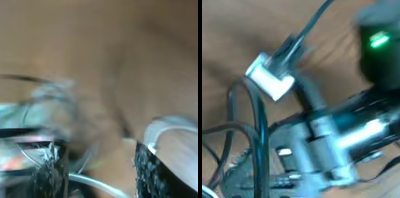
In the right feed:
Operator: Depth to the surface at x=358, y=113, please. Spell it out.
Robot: Eleven inches.
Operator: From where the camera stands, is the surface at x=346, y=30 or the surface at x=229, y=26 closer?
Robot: The surface at x=229, y=26.
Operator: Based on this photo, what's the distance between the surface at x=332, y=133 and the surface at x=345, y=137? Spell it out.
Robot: One inch.
